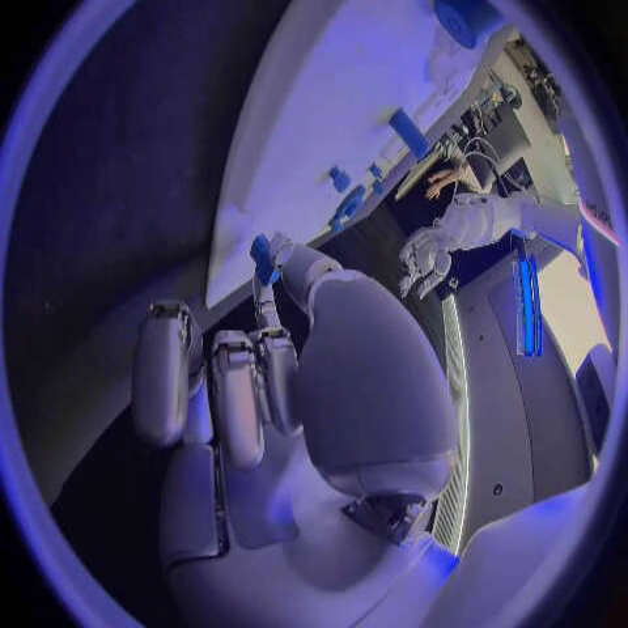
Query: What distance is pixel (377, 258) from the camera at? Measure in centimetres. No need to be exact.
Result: 147 cm
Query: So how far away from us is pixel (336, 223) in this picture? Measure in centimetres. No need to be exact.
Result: 27 cm
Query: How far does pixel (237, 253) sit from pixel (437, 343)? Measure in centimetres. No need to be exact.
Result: 207 cm
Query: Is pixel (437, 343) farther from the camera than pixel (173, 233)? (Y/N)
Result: Y
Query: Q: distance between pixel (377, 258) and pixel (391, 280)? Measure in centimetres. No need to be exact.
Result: 21 cm
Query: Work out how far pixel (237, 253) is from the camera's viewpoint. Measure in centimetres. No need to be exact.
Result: 13 cm
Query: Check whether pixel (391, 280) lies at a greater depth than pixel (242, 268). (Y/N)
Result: Y
